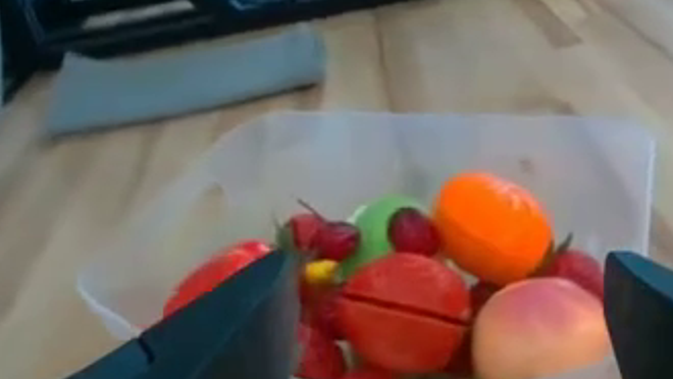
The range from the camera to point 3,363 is 34.5 centimeters.
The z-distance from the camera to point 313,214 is 34.2 centimeters.
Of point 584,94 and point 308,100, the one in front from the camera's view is point 584,94.
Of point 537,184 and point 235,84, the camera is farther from point 235,84.
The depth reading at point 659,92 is 43.3 centimeters.
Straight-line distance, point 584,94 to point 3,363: 38.5 centimeters.
